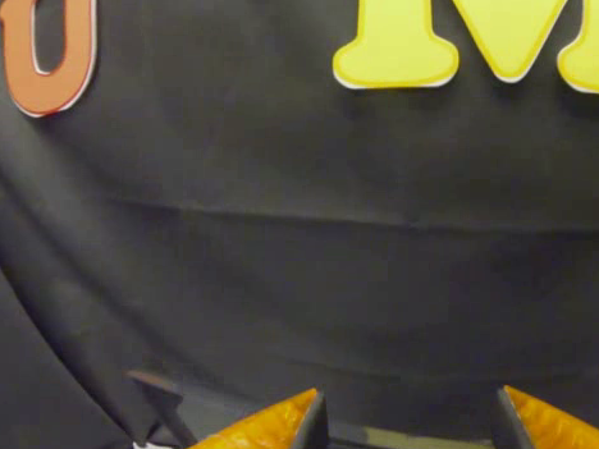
| estimated 3D distance, point (x=302, y=371) to point (x=460, y=227) | 418 mm |
| distance from camera to point (x=302, y=371) | 669 mm |
| depth reading for point (x=312, y=202) | 466 mm |
| depth to point (x=362, y=264) | 491 mm |
| point (x=504, y=183) camera distance | 374 mm |
